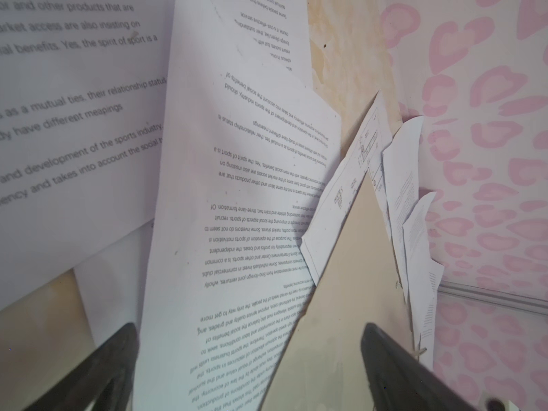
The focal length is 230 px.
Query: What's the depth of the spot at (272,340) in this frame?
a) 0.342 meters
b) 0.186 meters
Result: b) 0.186 meters
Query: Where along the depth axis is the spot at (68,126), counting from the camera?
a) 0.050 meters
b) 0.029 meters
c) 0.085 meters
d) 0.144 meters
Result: c) 0.085 meters
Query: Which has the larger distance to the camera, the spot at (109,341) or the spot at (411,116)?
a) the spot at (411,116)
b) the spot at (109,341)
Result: a) the spot at (411,116)
